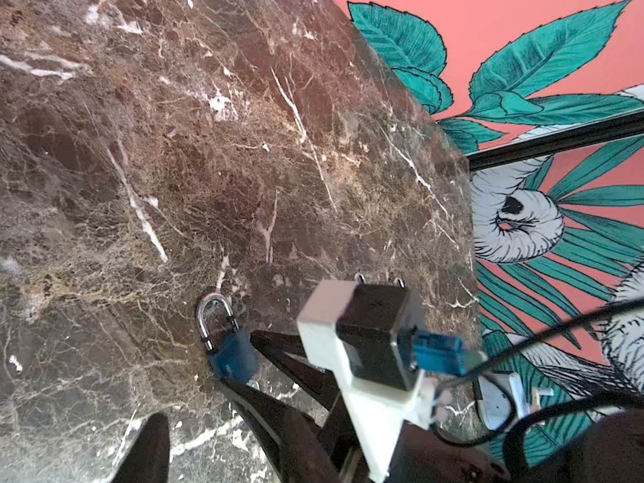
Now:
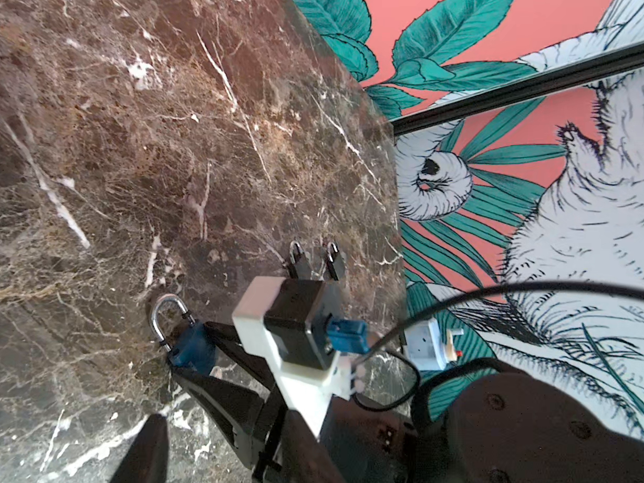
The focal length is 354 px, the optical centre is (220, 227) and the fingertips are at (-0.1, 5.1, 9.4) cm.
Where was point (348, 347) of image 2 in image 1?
[439, 366]
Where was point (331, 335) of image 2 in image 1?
[418, 350]
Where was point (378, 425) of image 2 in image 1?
[459, 463]
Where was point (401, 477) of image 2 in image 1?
out of view
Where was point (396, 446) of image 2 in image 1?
out of view
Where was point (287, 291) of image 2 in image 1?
[364, 297]
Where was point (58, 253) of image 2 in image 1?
[141, 264]
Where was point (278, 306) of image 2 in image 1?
[354, 312]
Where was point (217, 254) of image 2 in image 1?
[281, 279]
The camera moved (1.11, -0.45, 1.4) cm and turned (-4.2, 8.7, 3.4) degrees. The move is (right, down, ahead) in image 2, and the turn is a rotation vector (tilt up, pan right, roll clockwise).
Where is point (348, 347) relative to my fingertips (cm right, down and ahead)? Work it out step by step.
Match in image 1: (439, 366)
Lens distortion: small, but non-square pixels can throw off triangulation
Depth ≈ 16.4 cm
Right of the camera ≈ 6.0 cm
Down from the camera ≈ 5.2 cm
Offset = (right, down, depth) − fingertips = (6.0, 5.2, 16.4) − (-0.1, 5.1, 9.4) = (6.1, 0.1, 7.0) cm
Would closing now pinch that exact spot? no
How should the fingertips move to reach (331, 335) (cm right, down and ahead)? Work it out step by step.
Match in image 1: (418, 350)
Lens distortion: small, but non-square pixels can throw off triangulation
Depth ≈ 16.5 cm
Right of the camera ≈ 5.2 cm
Down from the camera ≈ 4.7 cm
Offset = (right, down, depth) − fingertips = (5.2, 4.7, 16.5) − (-0.1, 5.1, 9.4) = (5.3, -0.4, 7.1) cm
Would closing now pinch that exact spot? no
